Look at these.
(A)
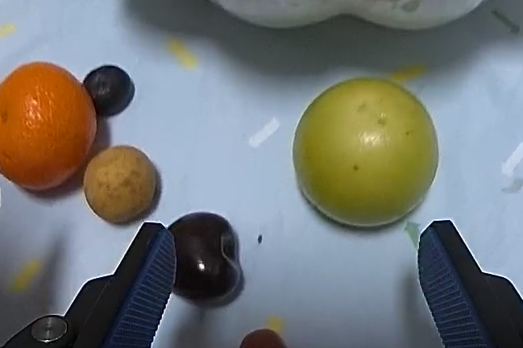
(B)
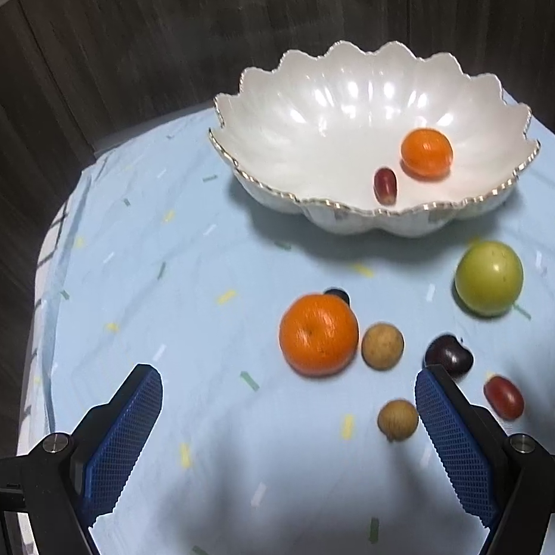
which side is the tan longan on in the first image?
left

